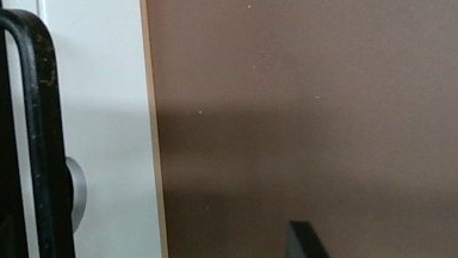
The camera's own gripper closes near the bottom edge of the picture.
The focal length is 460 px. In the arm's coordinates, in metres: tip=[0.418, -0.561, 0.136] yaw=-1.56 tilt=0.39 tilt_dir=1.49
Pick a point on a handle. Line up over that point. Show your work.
Handle: at (39, 174)
Where the gripper would land: (249, 155)
Error right in the picture ≈ -0.036 m
Error up in the picture ≈ 0.026 m (as if seen from straight overhead; perspective puts the point's pixel below the landing spot)
Picture right, in the arm's axes = (cos(yaw), sin(yaw)) = (cos(-1.56), sin(-1.56)) = (0.011, -1.000)
Picture up, in the arm's axes = (-sin(yaw), cos(yaw)) = (1.000, 0.011)
Move = error right × picture right + error up × picture up = -0.036 × (0.011, -1.000) + 0.026 × (1.000, 0.011) = (0.026, 0.036) m
Target = tip + move = (0.418, -0.561) + (0.026, 0.036) = (0.444, -0.525) m
Distance to move = √(0.026² + 0.036²) = 0.044 m
Lined up to begin with (within 0.02 m)? 0.044 ≥ 0.02, so no
